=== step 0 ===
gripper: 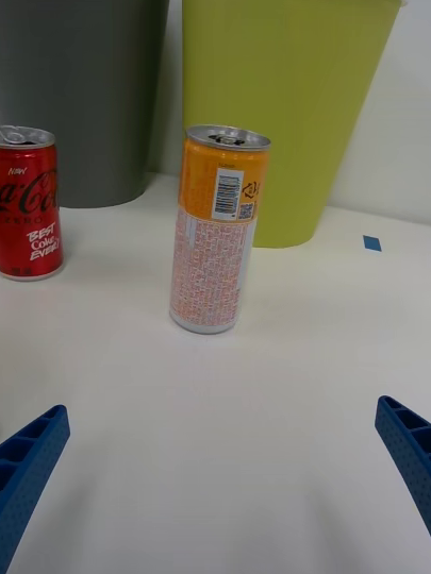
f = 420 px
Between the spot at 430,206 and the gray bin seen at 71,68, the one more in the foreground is the gray bin seen at 71,68.
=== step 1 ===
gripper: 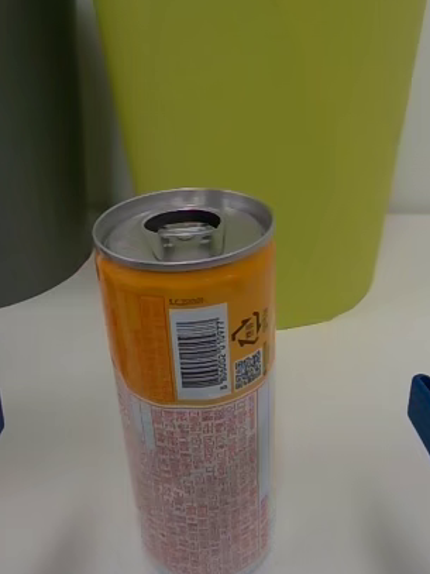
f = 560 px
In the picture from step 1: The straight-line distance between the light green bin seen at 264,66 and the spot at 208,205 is 113 mm.
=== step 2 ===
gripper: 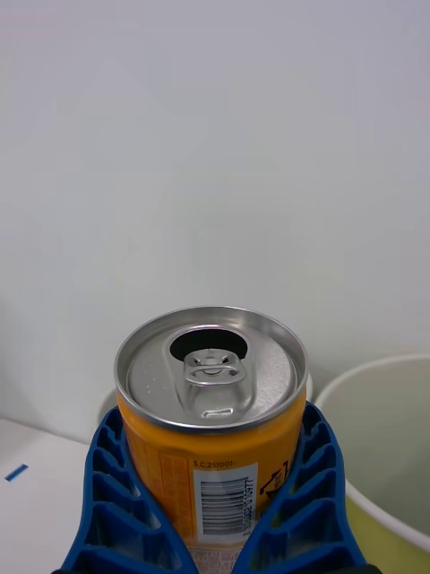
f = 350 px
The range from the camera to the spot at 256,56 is 333 mm.
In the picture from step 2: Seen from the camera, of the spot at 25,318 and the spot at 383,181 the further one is the spot at 25,318.
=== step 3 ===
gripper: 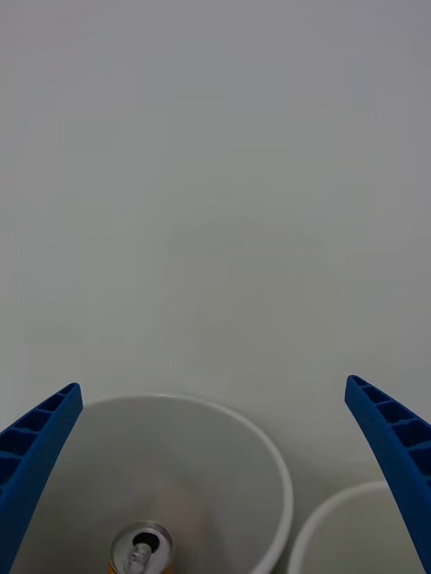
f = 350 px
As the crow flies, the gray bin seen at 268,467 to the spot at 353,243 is 196 mm.
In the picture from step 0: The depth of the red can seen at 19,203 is 291 mm.
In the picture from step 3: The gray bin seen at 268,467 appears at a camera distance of 256 mm.
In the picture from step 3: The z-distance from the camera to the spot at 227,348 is 344 mm.
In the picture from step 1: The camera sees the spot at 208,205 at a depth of 170 mm.
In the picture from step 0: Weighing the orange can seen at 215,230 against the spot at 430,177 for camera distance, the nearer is the orange can seen at 215,230.
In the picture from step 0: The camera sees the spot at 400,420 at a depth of 132 mm.
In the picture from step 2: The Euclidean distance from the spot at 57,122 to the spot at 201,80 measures 201 mm.
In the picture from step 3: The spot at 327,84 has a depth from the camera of 299 mm.
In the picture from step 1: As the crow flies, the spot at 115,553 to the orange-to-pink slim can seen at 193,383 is 106 mm.
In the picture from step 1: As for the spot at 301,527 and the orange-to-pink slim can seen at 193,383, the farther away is the spot at 301,527.
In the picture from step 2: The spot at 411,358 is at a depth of 310 mm.
